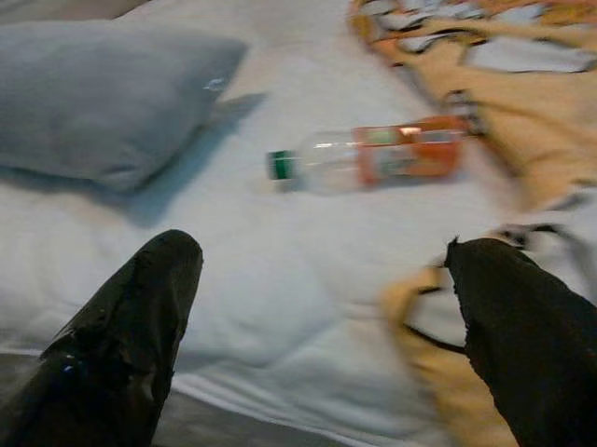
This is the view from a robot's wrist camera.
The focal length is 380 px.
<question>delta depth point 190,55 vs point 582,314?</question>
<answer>13.6in</answer>
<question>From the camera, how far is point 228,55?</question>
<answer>18.0in</answer>
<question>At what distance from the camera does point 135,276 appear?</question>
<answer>2.9in</answer>
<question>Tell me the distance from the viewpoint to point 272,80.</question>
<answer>23.0in</answer>
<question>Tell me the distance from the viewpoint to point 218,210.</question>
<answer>14.7in</answer>
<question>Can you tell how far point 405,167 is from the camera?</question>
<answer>13.2in</answer>
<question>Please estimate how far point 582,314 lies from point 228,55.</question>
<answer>18.3in</answer>
